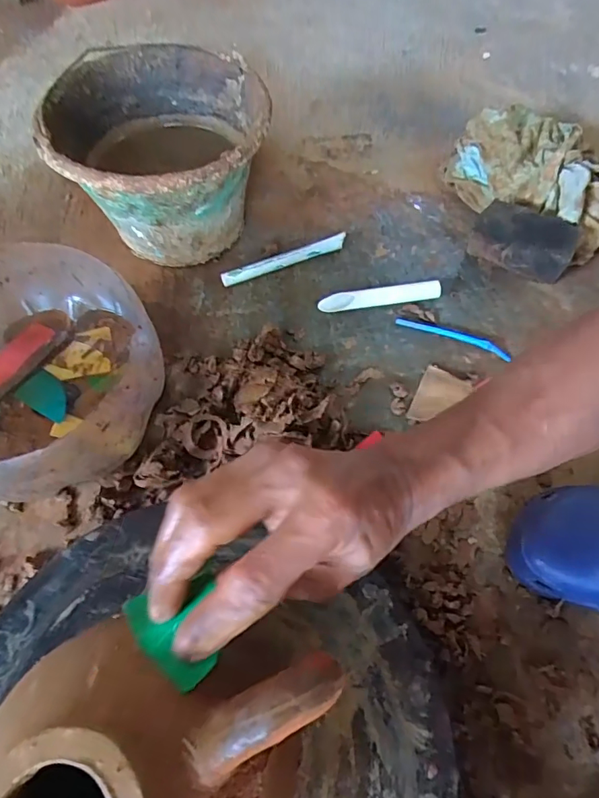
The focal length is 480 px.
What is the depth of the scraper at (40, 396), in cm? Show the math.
Edge pixels: (18, 386), (65, 418)
Actual size ≈ 6.1 cm
Size in the image = √((65 − 18)² + (418 − 386)²) = 57 px
Distance from the camera = focal length × actual size / size in the image = 480 × 6.1 / 57 = 51.4 cm
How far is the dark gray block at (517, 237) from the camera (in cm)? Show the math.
Edge pixels: (475, 221), (572, 259)
Actual size ≈ 13.5 cm
Size in the image = √((572 − 475)² + (259 − 221)²) = 104 px
Distance from the camera = focal length × actual size / size in the image = 480 × 13.5 / 104 = 62.3 cm
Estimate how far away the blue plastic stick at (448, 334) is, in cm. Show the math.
Edge pixels: (397, 317), (510, 356)
Actual size ≈ 14.3 cm
Size in the image = √((510 − 397)² + (356 − 317)²) = 120 px
Distance from the camera = focal length × actual size / size in the image = 480 × 14.3 / 120 = 57.2 cm
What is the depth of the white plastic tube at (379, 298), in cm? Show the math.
Edge pixels: (316, 305), (441, 288)
Actual size ≈ 15.8 cm
Size in the image = √((441 − 316)² + (305 − 288)²) = 126 px
Distance from the camera = focal length × actual size / size in the image = 480 × 15.8 / 126 = 60.2 cm
